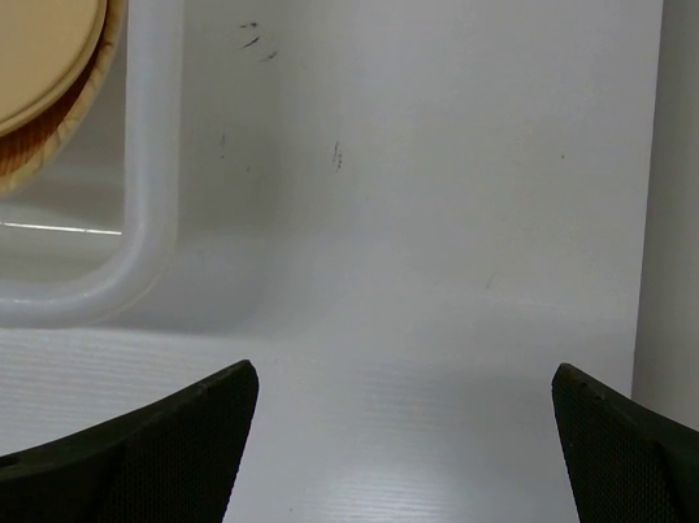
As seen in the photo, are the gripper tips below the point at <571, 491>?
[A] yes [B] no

B

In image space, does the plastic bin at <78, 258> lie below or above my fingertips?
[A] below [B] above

B

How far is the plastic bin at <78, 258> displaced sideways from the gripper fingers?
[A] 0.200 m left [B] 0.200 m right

A

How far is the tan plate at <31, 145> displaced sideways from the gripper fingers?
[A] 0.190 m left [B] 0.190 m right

A

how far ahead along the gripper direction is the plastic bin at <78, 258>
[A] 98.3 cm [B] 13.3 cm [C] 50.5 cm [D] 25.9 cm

B

